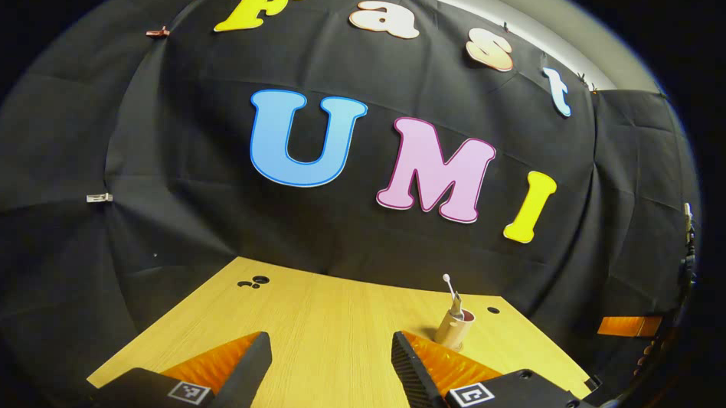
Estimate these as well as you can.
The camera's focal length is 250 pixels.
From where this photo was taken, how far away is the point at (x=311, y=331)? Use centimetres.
44.6

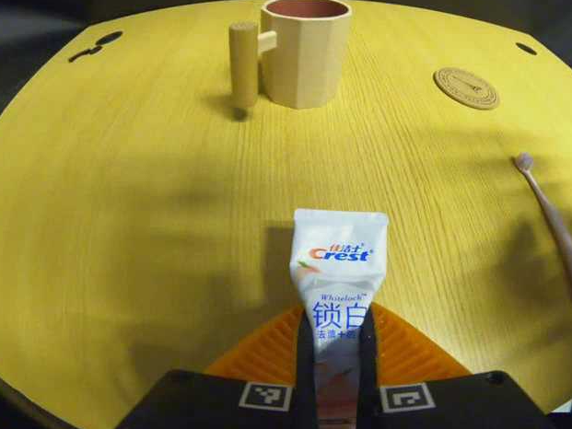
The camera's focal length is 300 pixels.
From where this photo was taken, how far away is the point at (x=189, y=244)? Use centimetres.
19.5

